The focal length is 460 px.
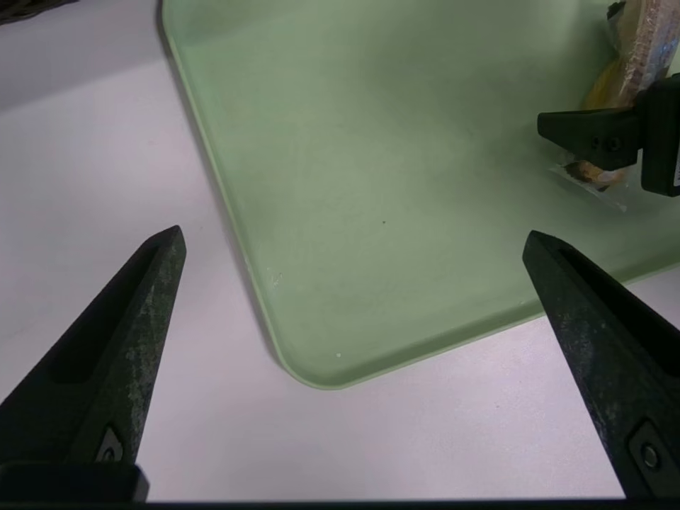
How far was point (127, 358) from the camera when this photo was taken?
0.268 feet

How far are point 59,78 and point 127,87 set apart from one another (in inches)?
1.61

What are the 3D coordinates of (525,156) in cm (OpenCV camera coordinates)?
(11.9, -6.3, 29.9)

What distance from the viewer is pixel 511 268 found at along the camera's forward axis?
0.299 metres

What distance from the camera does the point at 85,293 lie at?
10.67 inches

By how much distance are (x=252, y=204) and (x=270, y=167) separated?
0.083ft

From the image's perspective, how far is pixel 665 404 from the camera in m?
0.073

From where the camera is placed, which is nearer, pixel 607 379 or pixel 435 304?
pixel 607 379

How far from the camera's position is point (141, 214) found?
27.4cm

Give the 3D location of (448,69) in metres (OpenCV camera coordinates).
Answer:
(0.069, -0.118, 0.293)

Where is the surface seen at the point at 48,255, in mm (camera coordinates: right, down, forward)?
(-178, 0, 268)

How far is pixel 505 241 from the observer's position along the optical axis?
298mm

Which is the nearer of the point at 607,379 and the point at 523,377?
the point at 607,379

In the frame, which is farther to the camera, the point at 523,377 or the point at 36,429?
the point at 523,377

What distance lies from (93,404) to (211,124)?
0.776 feet

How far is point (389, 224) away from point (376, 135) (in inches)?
2.23

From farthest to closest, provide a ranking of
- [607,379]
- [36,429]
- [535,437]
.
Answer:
[535,437] > [607,379] > [36,429]

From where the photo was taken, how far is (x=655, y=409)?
0.247 ft

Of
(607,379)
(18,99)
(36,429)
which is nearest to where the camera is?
(36,429)

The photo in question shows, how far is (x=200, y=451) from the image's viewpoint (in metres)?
0.279

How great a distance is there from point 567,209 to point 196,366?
257 millimetres

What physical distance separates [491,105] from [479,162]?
0.038m

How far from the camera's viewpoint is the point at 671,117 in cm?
20.3
